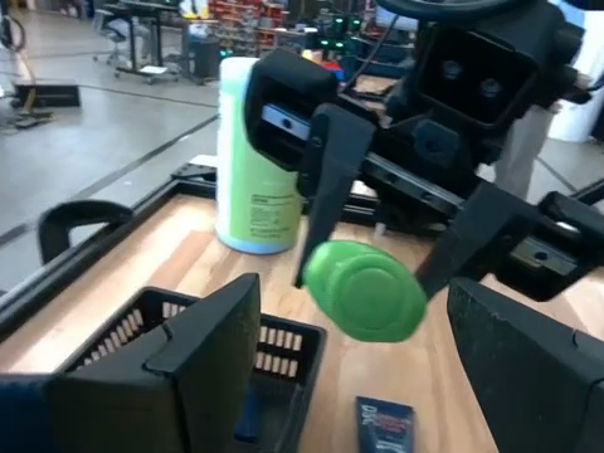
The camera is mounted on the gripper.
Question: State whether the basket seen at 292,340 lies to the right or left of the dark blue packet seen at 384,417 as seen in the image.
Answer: Left.

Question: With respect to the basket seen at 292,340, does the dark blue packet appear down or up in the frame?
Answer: Down.

